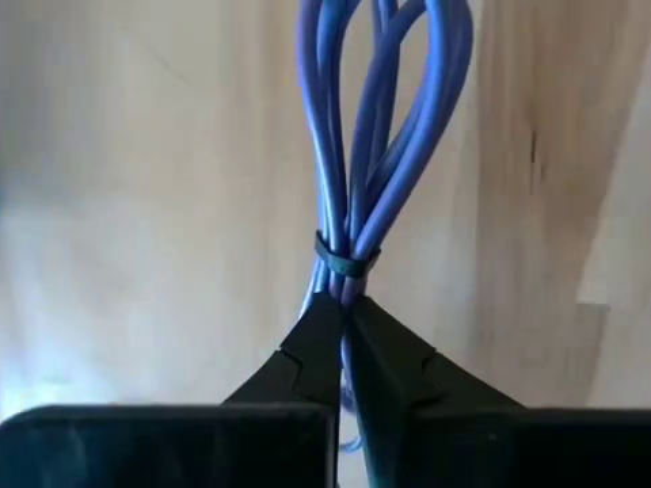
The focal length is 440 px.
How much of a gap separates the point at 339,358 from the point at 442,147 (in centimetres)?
9.1

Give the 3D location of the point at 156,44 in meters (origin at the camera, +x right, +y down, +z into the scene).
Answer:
(-0.063, -0.074, 0.160)

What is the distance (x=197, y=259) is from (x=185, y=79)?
0.237 feet

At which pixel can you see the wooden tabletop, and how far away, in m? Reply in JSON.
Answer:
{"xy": [140, 232], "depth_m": 0.189}

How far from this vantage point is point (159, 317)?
20.2 centimetres

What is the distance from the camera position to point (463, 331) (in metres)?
0.160

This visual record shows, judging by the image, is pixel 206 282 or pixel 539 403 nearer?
pixel 539 403

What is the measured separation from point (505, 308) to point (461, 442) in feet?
0.384

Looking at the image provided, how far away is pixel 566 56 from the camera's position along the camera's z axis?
12.6 centimetres

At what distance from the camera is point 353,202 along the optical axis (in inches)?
3.80

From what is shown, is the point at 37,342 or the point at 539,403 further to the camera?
the point at 37,342

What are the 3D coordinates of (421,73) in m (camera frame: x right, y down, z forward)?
(0.030, -0.054, 0.141)

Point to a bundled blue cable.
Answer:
[377, 122]

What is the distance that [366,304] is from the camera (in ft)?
0.327

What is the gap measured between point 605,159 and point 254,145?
11.3 cm

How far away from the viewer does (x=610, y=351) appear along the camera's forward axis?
148mm

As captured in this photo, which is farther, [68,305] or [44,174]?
[68,305]

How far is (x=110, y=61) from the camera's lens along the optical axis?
0.167 metres

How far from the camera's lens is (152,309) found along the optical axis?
0.662 feet
